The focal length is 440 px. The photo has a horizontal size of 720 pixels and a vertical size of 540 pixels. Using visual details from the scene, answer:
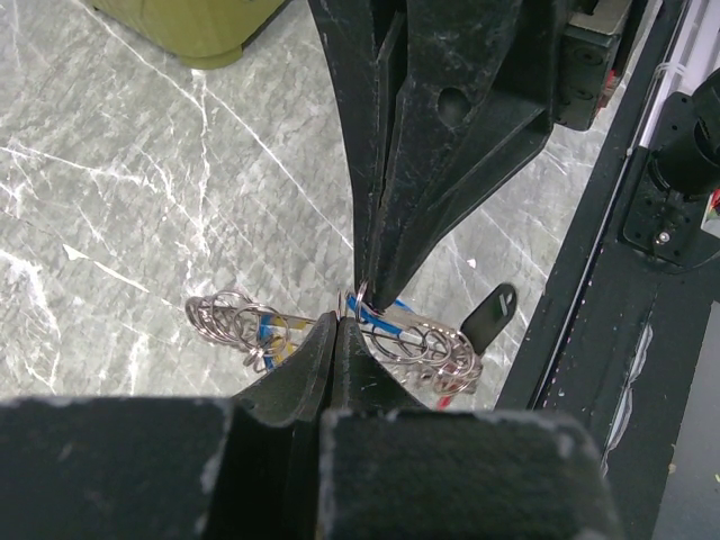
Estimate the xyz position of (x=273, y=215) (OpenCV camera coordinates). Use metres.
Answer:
(-0.084, -0.057, 0.437)

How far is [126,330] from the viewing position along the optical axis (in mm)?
400

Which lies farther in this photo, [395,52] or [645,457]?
[645,457]

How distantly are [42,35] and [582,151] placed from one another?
0.614 m

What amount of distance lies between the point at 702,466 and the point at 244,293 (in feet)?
1.416

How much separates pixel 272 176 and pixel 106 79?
223 millimetres

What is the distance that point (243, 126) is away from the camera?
466mm

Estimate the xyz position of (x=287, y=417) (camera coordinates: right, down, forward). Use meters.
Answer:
(-0.011, 0.022, 0.068)

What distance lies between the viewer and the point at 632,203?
1.444 ft

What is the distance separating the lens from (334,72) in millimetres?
102

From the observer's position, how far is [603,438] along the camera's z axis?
38.1 centimetres

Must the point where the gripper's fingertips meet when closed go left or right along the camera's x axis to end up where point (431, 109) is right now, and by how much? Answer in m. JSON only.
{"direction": "right", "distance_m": 0.021}

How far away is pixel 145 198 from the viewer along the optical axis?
43.9 centimetres

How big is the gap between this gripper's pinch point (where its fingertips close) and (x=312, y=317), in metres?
0.262

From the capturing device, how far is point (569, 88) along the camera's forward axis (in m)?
0.114

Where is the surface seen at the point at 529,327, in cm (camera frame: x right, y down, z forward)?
(16.0, 5.2, 41.3)

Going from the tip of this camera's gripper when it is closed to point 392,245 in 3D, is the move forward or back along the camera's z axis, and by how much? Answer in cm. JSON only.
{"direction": "back", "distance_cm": 2.4}

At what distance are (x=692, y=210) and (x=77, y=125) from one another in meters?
0.641

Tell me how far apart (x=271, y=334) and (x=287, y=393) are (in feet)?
0.310

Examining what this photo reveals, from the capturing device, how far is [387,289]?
0.460ft

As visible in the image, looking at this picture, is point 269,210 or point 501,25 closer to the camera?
point 501,25

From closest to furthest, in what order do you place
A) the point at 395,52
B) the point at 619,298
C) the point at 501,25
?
the point at 501,25 → the point at 395,52 → the point at 619,298

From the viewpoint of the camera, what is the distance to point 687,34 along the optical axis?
517 millimetres

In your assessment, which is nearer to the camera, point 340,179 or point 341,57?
point 341,57

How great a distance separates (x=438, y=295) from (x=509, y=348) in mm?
81

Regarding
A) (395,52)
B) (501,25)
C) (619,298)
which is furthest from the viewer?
(619,298)

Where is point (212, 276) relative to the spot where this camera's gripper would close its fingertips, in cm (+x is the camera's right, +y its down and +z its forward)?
(-13.3, -1.4, 26.8)
